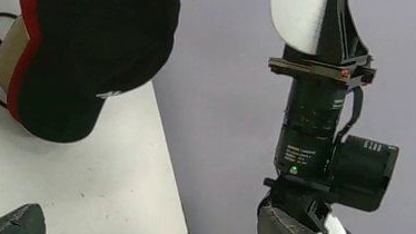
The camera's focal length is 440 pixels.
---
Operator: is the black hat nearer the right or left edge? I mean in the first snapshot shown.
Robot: Left
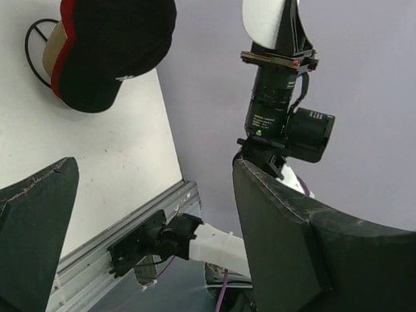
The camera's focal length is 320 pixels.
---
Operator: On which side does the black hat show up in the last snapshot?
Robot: Left
